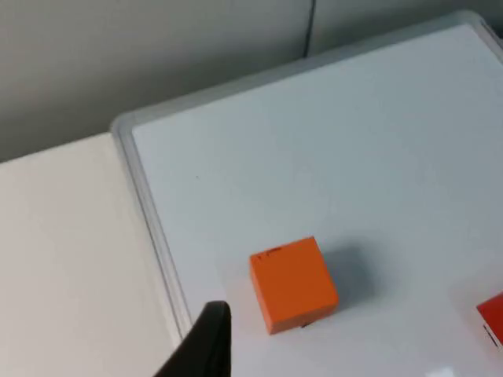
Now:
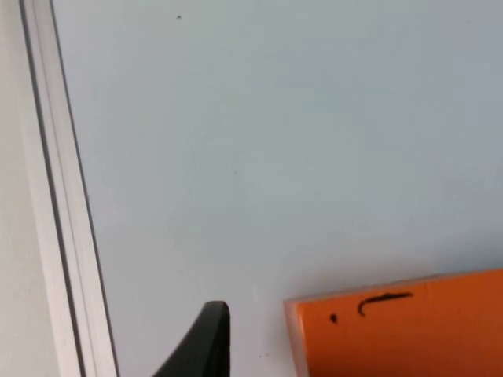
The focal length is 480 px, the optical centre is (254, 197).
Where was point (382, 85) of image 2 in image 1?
[283, 188]
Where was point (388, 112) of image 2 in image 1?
[287, 198]
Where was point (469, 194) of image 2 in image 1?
[323, 226]
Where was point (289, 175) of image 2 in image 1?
[250, 228]
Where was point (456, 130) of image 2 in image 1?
[314, 202]
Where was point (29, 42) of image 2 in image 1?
[136, 189]
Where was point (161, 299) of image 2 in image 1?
[204, 283]
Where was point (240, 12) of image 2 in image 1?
[222, 167]
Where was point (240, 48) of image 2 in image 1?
[224, 180]
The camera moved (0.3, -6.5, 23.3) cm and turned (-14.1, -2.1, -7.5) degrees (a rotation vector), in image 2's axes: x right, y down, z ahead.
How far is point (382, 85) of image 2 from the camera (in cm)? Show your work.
Same point in image 1: (283, 188)
Lens distortion: small
With the camera's turn undone = (283, 188) rotated by (14.1, 2.1, 7.5) degrees = (311, 72)
Parallax in x = 311 − 382 = -71 px
Pixels from centre = 311 − 254 = 57 px
Depth = (focal length × move right − pixels from centre × move ahead) ÷ parallax = (480 × 0.3 − 57 × 23.3) ÷ (-71) = (144 − 1328.1) ÷ (-71) = -1184.1 ÷ (-71) = 16.7 cm
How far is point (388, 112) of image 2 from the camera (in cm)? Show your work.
Same point in image 1: (287, 198)
Lens distortion: small
With the camera's turn undone = (287, 198) rotated by (14.1, 2.1, 7.5) degrees = (313, 83)
Parallax in x = 313 − 388 = -75 px
Pixels from centre = 313 − 254 = 59 px
Depth = (focal length × move right − pixels from centre × move ahead) ÷ parallax = (480 × 0.3 − 59 × 23.3) ÷ (-75) = (144 − 1374.7) ÷ (-75) = -1230.7 ÷ (-75) = 16.4 cm
